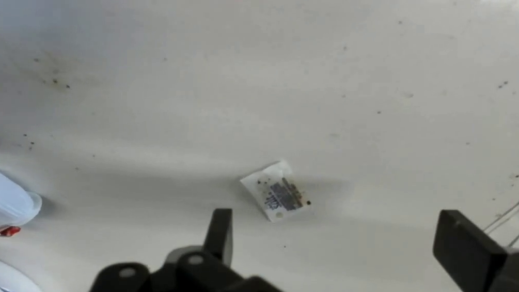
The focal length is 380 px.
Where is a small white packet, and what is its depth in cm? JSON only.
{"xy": [281, 199], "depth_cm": 21.1}
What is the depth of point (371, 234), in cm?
22.8
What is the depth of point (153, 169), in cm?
20.0
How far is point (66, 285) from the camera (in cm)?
27.1
